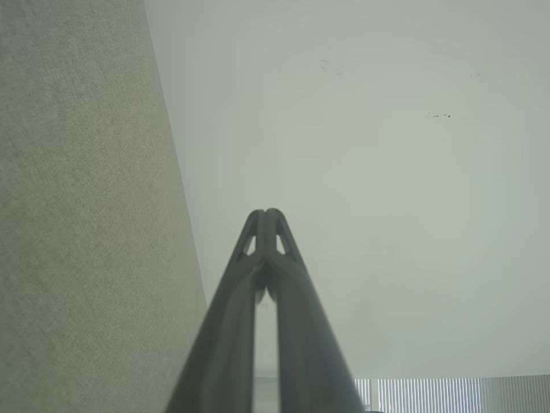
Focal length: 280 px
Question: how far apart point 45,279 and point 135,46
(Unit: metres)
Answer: about 0.231 m

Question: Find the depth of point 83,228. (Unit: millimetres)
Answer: about 202 mm

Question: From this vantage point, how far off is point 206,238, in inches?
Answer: about 29.7 in

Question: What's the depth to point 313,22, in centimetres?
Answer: about 47.1 cm

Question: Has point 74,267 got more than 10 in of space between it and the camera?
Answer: nope

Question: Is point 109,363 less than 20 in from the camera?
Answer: yep

